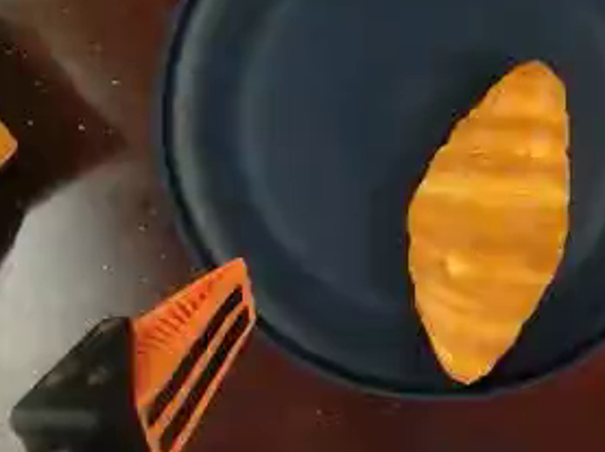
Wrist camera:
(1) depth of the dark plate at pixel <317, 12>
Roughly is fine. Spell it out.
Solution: Twenty-five centimetres
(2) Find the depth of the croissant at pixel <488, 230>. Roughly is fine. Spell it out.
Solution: Twenty centimetres
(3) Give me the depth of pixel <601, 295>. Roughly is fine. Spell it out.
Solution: Twenty-two centimetres
